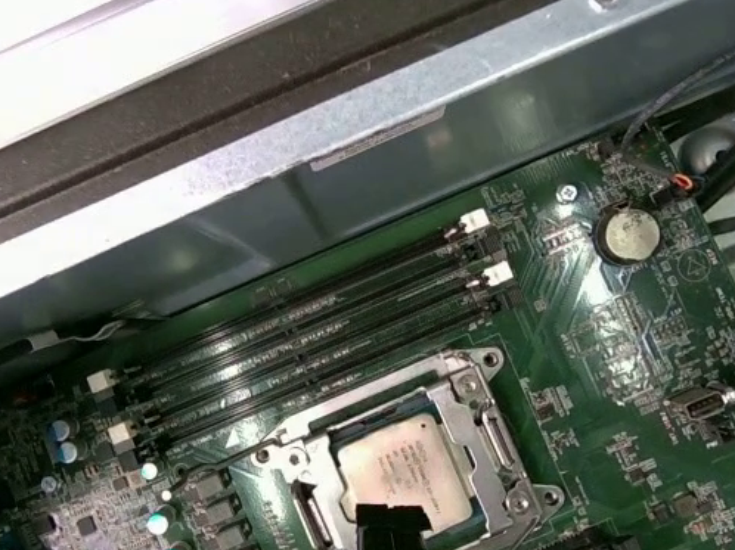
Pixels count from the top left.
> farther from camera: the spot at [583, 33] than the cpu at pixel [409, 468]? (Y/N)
N
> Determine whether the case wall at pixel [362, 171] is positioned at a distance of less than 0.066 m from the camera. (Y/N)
N
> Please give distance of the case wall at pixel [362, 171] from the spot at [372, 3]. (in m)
0.065 m
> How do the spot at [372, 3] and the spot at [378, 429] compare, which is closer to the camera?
The spot at [372, 3]
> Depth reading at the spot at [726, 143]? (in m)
0.240 m
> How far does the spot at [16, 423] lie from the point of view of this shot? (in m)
0.223 m
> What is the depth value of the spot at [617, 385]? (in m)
0.221 m
